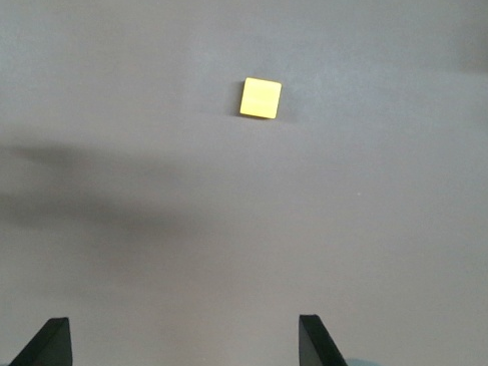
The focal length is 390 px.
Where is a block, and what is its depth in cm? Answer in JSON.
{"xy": [261, 98], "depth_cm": 53.7}
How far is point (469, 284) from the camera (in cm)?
61.2
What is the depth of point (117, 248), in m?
0.63
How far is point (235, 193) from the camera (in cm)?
60.7
